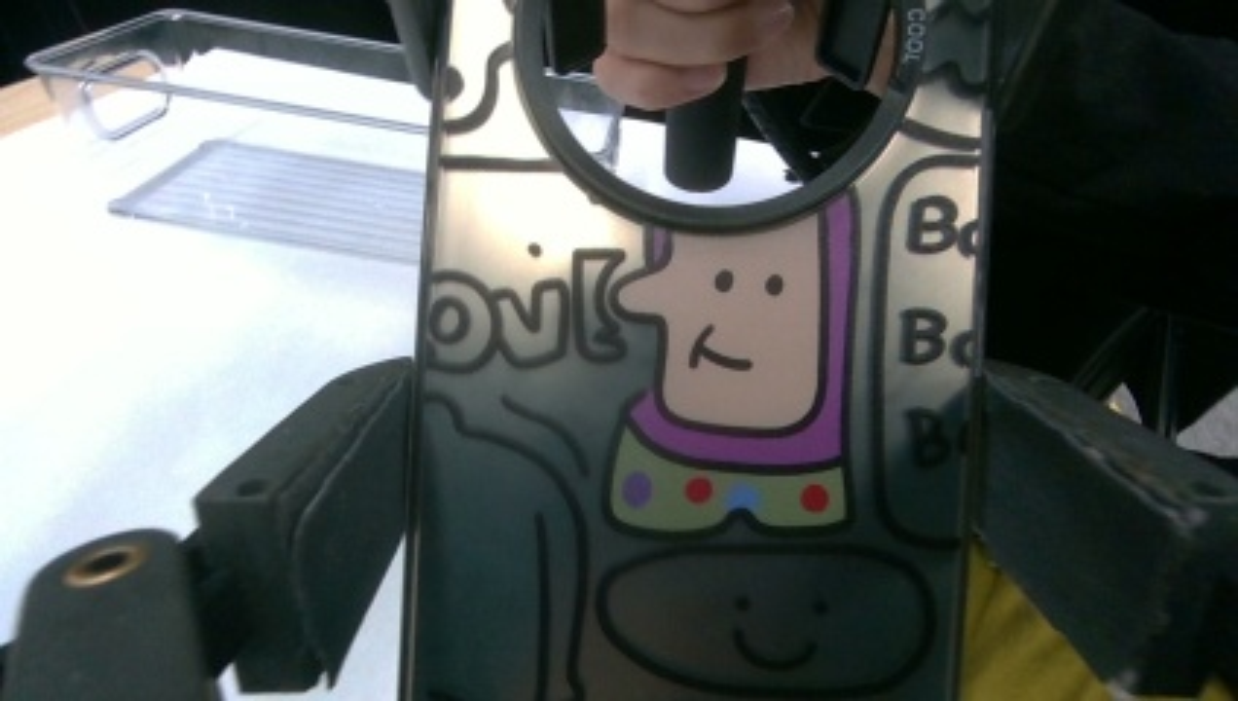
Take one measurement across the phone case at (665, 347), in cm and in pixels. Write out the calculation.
True size ≈ 6.8 cm
Endpoints: (422, 339), (970, 359)
Size in pixels = sqrt((970 - 422)^2 + (359 - 339)^2) = 548 px
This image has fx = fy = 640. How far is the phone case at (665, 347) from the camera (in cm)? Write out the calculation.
Depth = focal length * true size / size in pixels = 640 * 6.8 / 548 = 7.9 cm
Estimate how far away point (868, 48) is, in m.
0.119
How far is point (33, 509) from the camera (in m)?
0.199
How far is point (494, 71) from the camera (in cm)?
8.1
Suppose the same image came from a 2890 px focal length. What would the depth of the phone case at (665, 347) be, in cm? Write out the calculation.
Depth = focal length * true size / size in pixels = 2890 * 6.8 / 548 = 35.9 cm
